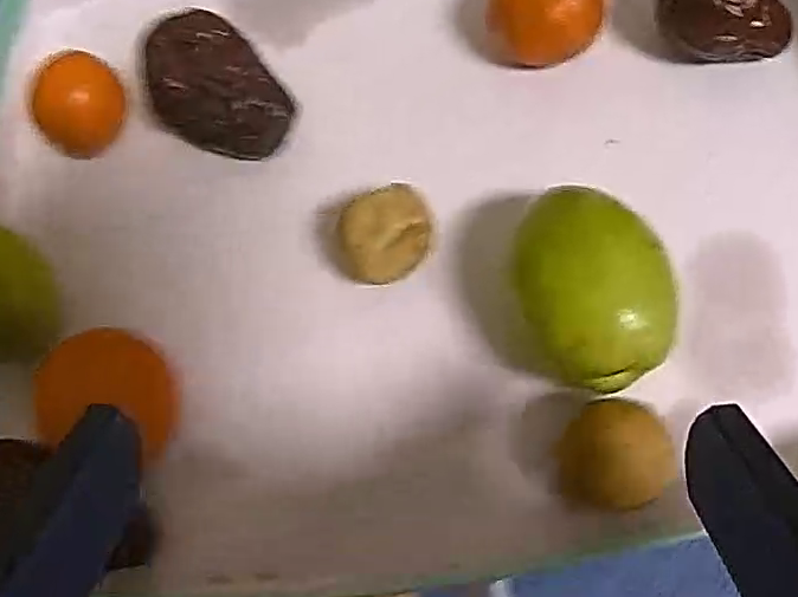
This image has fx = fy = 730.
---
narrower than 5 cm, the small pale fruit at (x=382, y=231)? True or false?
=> True
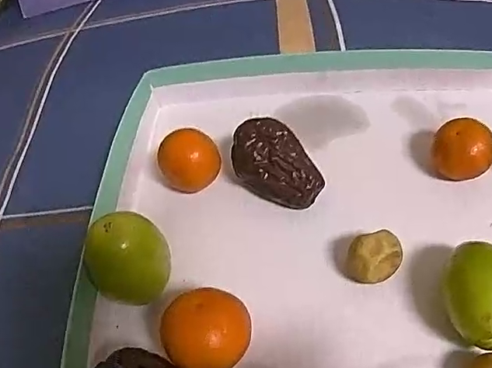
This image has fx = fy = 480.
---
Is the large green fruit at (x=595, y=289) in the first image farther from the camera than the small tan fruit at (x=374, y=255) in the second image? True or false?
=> False
